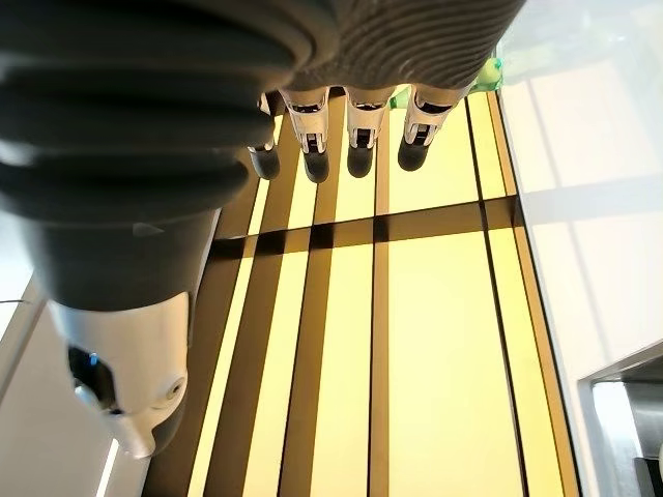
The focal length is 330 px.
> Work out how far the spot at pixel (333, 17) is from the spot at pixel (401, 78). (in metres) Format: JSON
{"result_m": 0.029}
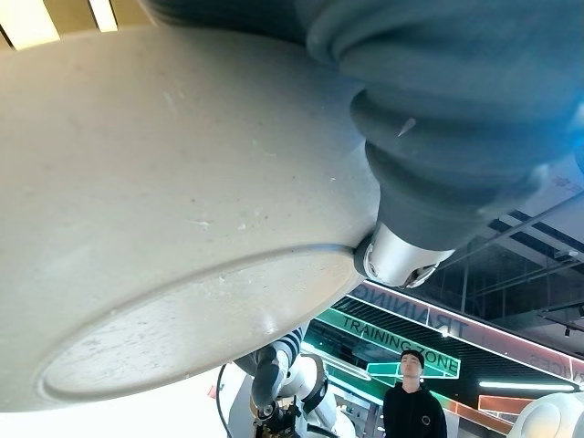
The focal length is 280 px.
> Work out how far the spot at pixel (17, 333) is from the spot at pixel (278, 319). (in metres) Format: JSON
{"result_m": 0.117}
